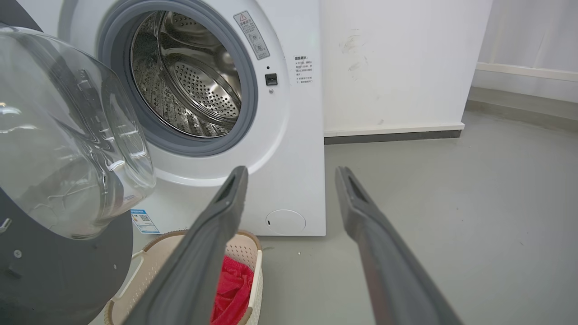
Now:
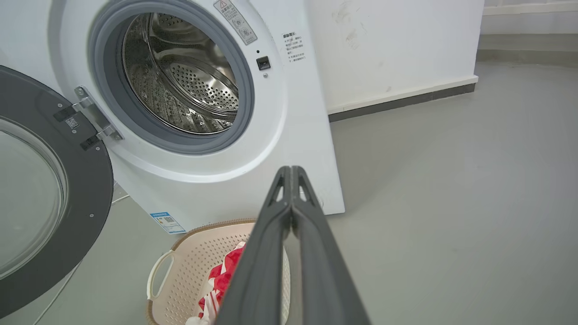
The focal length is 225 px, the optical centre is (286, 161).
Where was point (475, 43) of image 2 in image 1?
[465, 93]
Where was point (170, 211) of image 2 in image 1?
[147, 210]
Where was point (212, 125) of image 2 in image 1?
[206, 129]
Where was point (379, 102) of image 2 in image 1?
[371, 133]
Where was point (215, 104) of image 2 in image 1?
[212, 108]
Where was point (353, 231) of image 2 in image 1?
[331, 256]
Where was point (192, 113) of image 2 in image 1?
[188, 113]
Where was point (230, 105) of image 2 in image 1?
[227, 112]
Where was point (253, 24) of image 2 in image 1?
[268, 41]
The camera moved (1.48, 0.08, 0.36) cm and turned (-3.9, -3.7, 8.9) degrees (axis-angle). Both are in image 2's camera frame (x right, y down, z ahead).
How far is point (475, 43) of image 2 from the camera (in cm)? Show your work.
In image 1: (465, 93)
Lens distortion: too large to triangulate
Depth ~ 86.7 cm
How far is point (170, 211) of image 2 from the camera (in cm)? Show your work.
In image 1: (147, 210)
Lens distortion: small
With the camera's turn undone = (147, 210) rotated by (3.9, 3.7, -8.9) degrees = (176, 211)
Shift in x = 176 - 170 = 6 px, too small to triangulate
Depth ~ 70.1 cm
